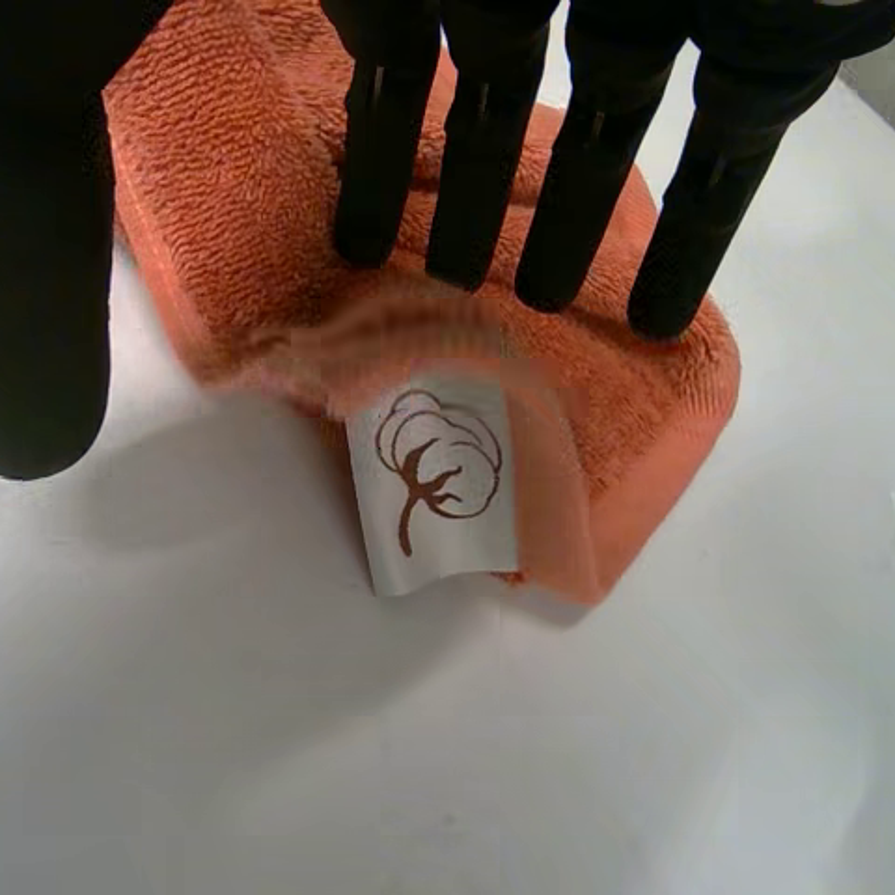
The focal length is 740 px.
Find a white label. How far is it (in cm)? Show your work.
Position in the image: (439, 483)
Endpoints: (357, 495), (512, 465)
Apparent span = √((512 − 357)² + (495 − 465)²) = 158 px
Physical span ≈ 3.7 cm
Distance from the camera = focal length × physical span / apparent span = 740 × 3.7 / 158 = 17.3 cm
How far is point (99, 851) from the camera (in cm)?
12.7
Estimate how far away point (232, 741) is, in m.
0.141
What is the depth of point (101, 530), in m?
0.152
